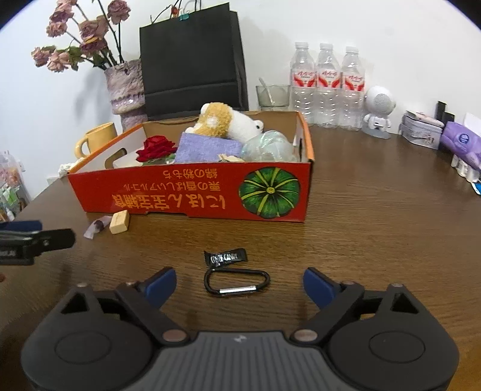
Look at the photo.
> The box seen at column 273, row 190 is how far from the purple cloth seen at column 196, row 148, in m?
Approx. 0.170 metres.
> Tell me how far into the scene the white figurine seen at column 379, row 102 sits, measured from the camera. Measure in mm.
Approx. 417 millimetres.
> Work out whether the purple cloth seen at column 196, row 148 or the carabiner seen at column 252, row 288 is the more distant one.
The purple cloth.
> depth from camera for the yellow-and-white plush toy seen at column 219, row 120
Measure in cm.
Approx. 34.2 centimetres.
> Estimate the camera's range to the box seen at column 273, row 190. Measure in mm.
Approx. 213 millimetres.
